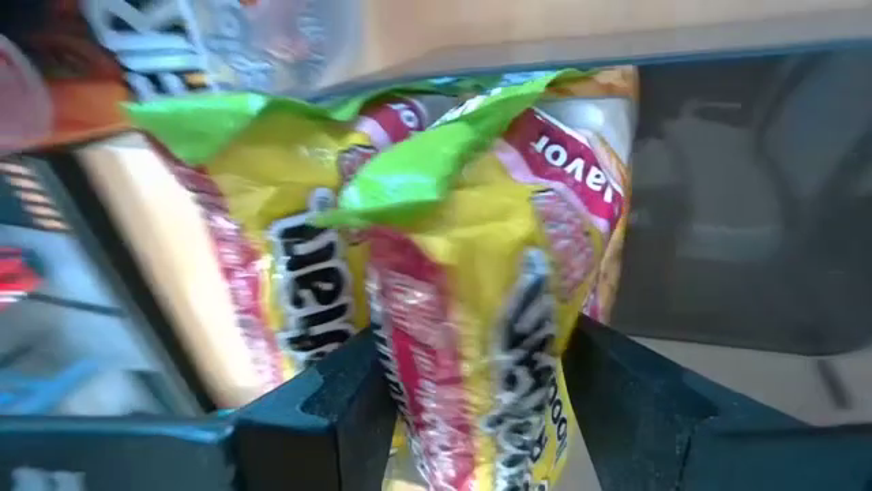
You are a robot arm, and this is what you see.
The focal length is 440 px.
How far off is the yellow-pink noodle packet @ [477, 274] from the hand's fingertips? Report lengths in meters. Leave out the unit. 0.046
